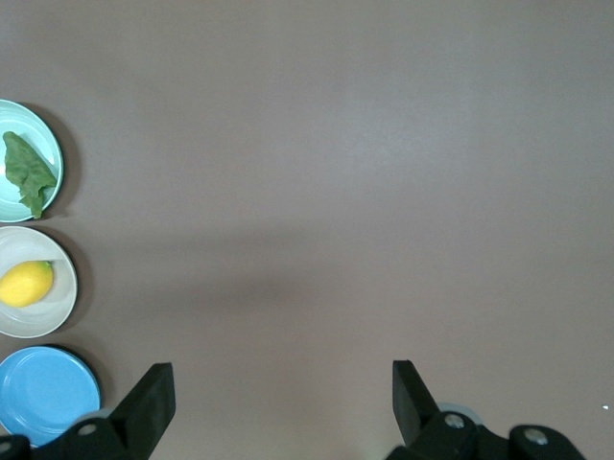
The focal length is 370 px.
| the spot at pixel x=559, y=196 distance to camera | 58.9 centimetres |
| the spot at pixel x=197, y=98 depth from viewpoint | 59.7 centimetres |
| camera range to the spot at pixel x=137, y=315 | 65.7 centimetres |
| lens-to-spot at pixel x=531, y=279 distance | 61.1 centimetres |
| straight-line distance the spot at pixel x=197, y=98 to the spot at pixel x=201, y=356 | 44.5 centimetres |
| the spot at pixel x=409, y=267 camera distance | 61.9 centimetres |
